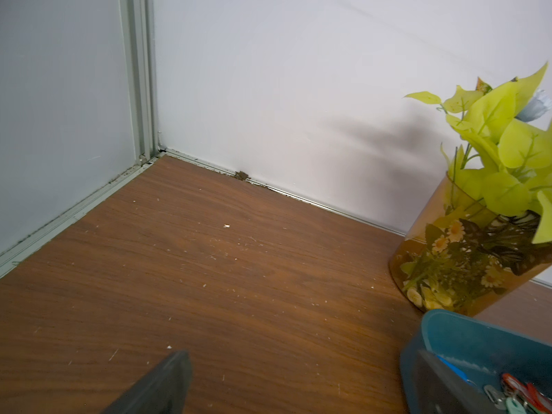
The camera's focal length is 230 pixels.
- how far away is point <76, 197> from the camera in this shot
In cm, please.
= 34.5
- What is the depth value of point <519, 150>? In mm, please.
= 202
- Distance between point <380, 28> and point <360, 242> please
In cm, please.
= 31.3
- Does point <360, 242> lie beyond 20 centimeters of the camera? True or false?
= True.
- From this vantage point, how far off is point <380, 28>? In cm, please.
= 33.4
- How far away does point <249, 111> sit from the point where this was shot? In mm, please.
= 433
